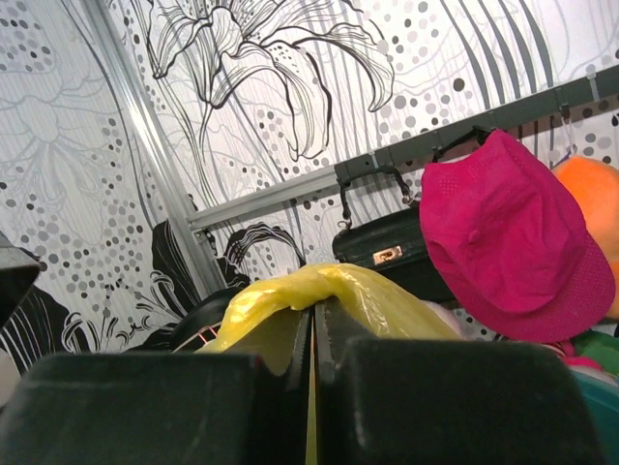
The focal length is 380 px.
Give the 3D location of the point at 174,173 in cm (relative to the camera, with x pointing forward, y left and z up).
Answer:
(77.0, 28.0, 13.1)

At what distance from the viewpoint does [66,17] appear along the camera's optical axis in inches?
26.34

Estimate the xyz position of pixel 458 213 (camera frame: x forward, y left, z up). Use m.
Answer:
(0.393, -0.155, 0.025)

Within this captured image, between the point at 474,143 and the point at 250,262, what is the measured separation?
475mm

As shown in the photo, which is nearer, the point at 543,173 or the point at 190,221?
the point at 543,173

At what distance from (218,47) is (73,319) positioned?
50.5 cm

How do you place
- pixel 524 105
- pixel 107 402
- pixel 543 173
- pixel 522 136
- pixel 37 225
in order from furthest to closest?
pixel 37 225, pixel 522 136, pixel 524 105, pixel 543 173, pixel 107 402

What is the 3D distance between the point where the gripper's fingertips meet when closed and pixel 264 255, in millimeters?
605

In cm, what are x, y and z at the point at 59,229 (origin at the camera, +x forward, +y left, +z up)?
(59.7, 40.4, 1.4)

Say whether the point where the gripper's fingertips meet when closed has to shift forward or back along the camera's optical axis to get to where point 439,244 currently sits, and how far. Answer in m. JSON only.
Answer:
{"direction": "forward", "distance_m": 0.258}

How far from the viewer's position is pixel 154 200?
29.97 inches

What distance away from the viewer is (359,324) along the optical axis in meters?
0.10

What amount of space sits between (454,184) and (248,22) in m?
0.43

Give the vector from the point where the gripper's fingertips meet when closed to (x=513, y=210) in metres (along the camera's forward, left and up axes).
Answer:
(0.238, -0.210, 0.046)

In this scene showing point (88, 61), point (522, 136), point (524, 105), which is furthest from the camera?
point (88, 61)

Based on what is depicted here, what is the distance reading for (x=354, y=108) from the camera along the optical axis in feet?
1.87

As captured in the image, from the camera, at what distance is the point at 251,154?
0.68m

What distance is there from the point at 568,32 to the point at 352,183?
0.33 meters

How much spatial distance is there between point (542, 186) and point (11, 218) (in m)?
0.70

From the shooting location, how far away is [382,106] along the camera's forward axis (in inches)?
21.71

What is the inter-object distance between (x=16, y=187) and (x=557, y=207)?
2.358 ft

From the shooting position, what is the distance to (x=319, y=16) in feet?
1.80

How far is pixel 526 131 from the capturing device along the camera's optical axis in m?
0.49

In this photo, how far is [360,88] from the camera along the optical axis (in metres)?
0.56

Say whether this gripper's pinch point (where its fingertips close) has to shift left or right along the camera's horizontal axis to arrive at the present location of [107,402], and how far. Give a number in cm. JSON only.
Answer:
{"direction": "left", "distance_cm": 1.7}

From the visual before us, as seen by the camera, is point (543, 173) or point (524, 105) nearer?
point (543, 173)
